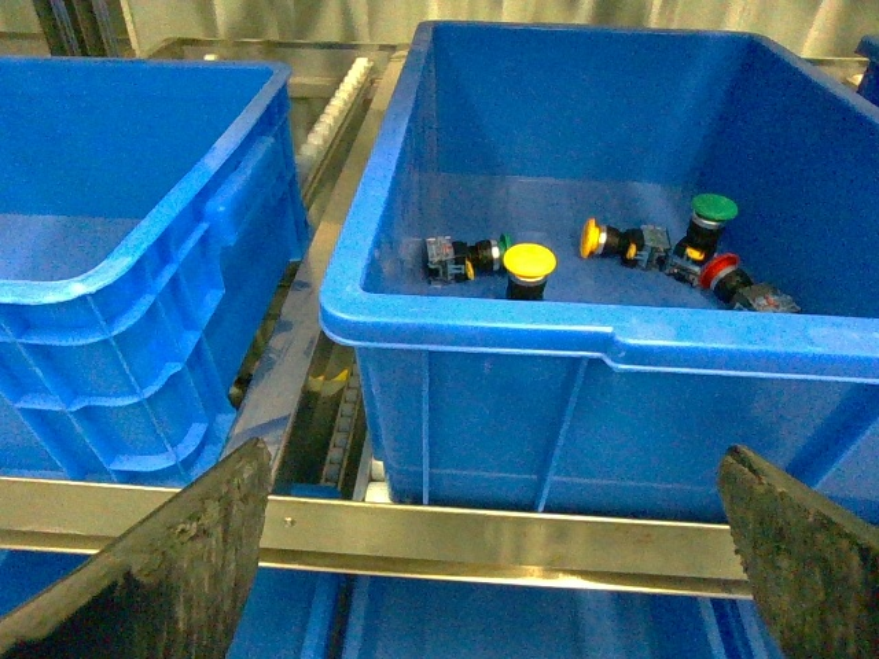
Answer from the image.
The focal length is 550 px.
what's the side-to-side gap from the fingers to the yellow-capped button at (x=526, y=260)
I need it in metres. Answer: Estimate: 0.059 metres right.
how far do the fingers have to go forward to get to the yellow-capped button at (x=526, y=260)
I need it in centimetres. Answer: 31.9 centimetres or so.
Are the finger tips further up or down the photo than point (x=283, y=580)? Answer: In the photo, the finger tips appear further up.
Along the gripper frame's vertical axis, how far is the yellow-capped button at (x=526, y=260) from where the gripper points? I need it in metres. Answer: It's 0.091 metres down in the gripper's frame.
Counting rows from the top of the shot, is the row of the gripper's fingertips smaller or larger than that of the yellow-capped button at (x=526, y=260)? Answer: The row number is larger for the gripper's fingertips.
